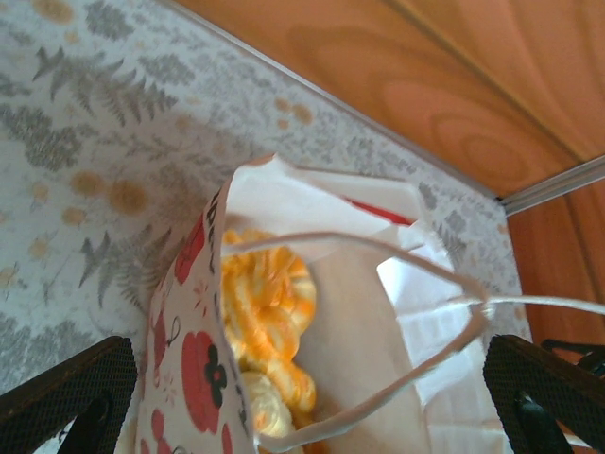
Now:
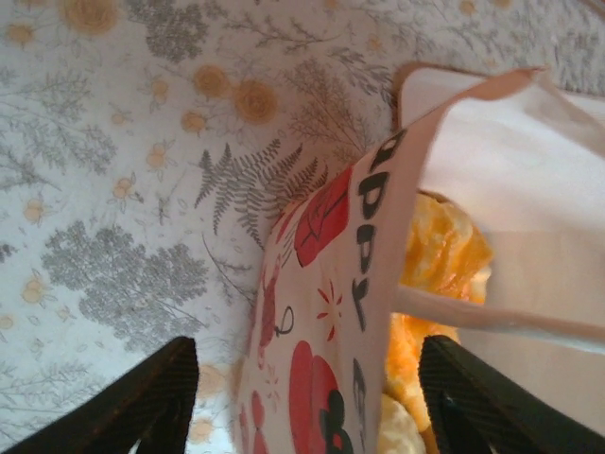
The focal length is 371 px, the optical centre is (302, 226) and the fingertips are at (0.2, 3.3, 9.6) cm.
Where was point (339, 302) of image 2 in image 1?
[206, 288]
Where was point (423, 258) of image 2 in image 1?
[256, 264]
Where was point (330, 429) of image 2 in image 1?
[211, 373]
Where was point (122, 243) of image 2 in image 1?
[5, 328]
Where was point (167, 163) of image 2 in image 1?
[50, 252]
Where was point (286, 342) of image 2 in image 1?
[176, 344]
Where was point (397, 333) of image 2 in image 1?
[251, 321]
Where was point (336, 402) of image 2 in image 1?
[212, 351]
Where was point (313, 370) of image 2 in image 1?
[197, 344]
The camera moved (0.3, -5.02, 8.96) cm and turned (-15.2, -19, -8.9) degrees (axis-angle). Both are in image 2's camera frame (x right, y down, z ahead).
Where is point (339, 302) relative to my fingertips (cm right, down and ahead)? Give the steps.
Match in image 1: (206, 288)
Lens distortion: small
Without the rotation = (206, 288) rotated by (15.2, 19, 8.9) degrees = (331, 182)
Parallax in y = 182 - 302 = -120 px
Pixels from centre = 182 - 226 = -44 px
Depth = (focal length * move down - pixels from centre * move ahead) / parallax = (371 * (-5.02) - (-44) * 8.96) / (-120) = (-1862.42 - (-394.24)) / (-120) = -1468.18 / (-120) = 12.2 cm
Right of the camera = (x - centre x) * depth / focal length = (339 - 302) * 12.2 / 371 = 1.2 cm
Down from the camera = (y - centre y) * depth / focal length = (302 - 226) * 12.2 / 371 = 2.5 cm
Offset = (right, down, depth) - fingertips = (1.2, 2.5, 12.2) - (0.2, 3.3, 9.6) = (1.0, -0.8, 2.6) cm
Would closing now pinch that exact spot? no
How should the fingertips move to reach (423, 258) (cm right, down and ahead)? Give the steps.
Match in image 1: (256, 264)
Lens distortion: small
Without the rotation = (256, 264) rotated by (15.2, 19, 8.9) degrees = (383, 166)
Parallax in y = 166 - 258 = -92 px
Pixels from centre = 166 - 226 = -60 px
Depth = (focal length * move down - pixels from centre * move ahead) / parallax = (371 * (-5.02) - (-60) * 8.96) / (-92) = (-1862.42 - (-537.6)) / (-92) = -1324.82 / (-92) = 14.4 cm
Right of the camera = (x - centre x) * depth / focal length = (423 - 302) * 14.4 / 371 = 4.7 cm
Down from the camera = (y - centre y) * depth / focal length = (258 - 226) * 14.4 / 371 = 1.2 cm
Offset = (right, down, depth) - fingertips = (4.7, 1.2, 14.4) - (0.2, 3.3, 9.6) = (4.5, -2.1, 4.8) cm
Would closing now pinch that exact spot? no
